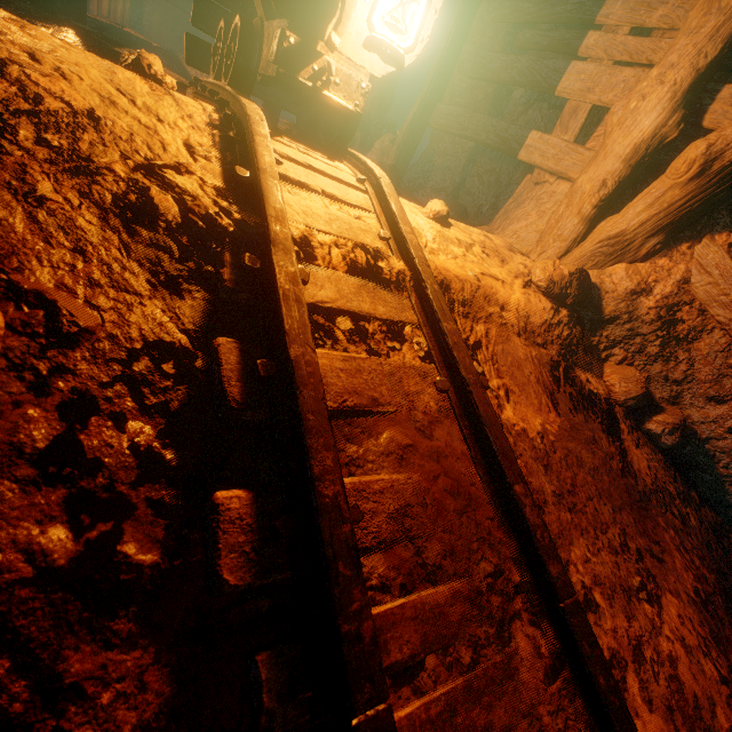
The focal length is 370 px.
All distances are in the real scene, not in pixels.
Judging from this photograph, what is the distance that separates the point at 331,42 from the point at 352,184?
25.0 inches

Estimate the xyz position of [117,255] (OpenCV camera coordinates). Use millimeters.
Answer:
(-683, -303, 1005)

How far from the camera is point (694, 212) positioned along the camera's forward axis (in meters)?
2.21

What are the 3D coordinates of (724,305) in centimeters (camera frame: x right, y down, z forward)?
(215, -36, 219)

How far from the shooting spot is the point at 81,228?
962 mm

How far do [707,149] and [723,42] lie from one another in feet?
2.39

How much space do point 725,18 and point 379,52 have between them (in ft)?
6.79

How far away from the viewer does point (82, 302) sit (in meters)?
0.88

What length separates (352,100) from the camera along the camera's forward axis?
6.68 feet

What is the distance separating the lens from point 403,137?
4355 mm

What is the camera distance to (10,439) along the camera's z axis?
0.70 m

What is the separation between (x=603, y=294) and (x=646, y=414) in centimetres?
86

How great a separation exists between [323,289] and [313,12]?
148cm

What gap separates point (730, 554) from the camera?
2.26m

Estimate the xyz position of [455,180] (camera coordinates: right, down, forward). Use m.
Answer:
(1.24, -2.56, 5.05)

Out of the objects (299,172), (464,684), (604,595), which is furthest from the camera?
(299,172)

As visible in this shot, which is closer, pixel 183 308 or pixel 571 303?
pixel 183 308

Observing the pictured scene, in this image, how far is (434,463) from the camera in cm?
119

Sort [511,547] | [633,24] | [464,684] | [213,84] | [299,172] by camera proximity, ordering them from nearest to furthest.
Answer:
[464,684]
[511,547]
[299,172]
[213,84]
[633,24]

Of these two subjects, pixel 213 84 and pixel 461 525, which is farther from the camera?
pixel 213 84

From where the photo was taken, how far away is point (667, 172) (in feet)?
7.28

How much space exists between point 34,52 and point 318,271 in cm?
113

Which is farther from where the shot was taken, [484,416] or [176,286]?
[484,416]
